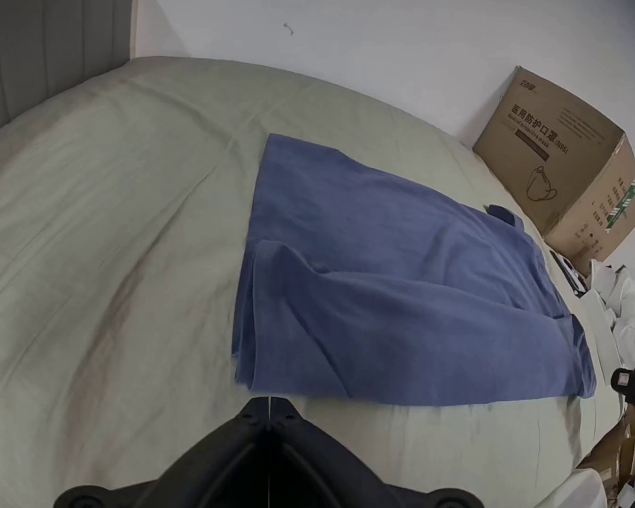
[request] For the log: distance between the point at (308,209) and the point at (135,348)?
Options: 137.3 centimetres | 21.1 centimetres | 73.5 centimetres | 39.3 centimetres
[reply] 21.1 centimetres
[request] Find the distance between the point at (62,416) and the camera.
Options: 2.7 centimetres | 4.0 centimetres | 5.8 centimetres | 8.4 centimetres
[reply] 8.4 centimetres
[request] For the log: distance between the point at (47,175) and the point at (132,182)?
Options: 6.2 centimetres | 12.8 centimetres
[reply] 12.8 centimetres
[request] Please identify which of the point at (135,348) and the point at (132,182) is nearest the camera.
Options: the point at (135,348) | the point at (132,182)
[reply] the point at (135,348)
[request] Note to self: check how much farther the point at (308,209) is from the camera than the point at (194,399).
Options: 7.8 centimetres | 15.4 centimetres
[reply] 15.4 centimetres
